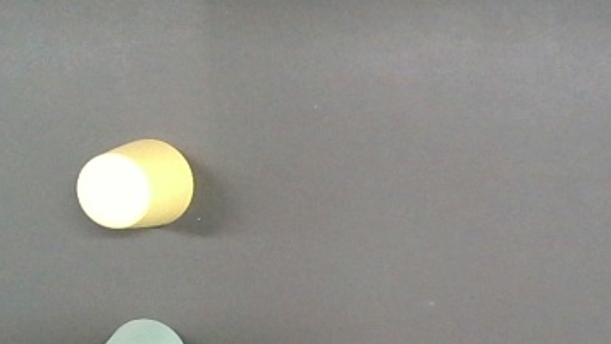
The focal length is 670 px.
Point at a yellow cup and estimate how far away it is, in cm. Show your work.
Location: (136, 186)
Opposite edges: (122, 147), (148, 225)
Apparent span = √((148 - 122)² + (225 - 147)²) = 82 px
Physical span ≈ 6.3 cm
Distance from the camera = focal length × physical span / apparent span = 670 × 6.3 / 82 = 51.5 cm
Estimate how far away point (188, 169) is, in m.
0.58
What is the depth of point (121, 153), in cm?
50.9
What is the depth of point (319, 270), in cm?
60.4
